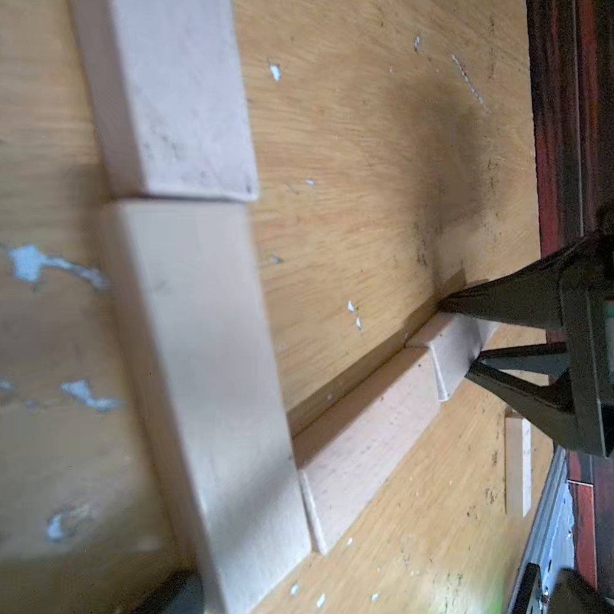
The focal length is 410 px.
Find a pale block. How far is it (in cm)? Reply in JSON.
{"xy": [179, 251], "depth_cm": 8.3}
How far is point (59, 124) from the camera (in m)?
0.07
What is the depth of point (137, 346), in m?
0.08
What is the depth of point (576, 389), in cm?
15.5
